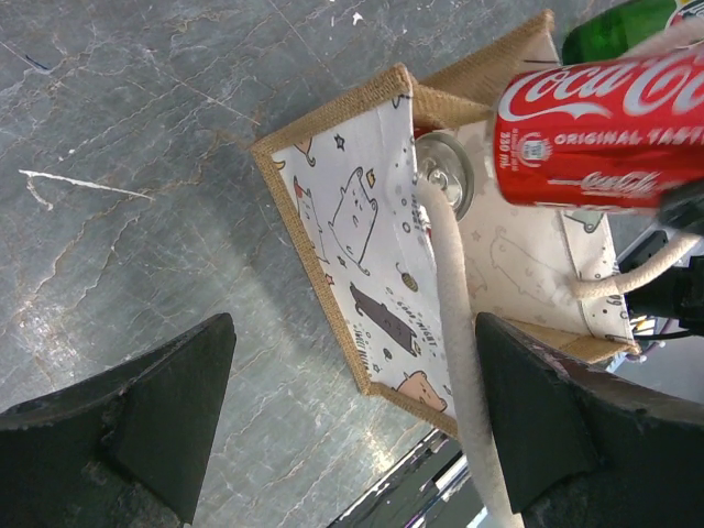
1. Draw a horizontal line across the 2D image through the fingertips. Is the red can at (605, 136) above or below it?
above
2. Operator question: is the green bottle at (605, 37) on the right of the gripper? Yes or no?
yes
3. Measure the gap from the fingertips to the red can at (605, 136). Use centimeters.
12.2 centimetres
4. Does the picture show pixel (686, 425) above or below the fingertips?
below
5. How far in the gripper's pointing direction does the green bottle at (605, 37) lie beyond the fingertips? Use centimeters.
34.1 centimetres
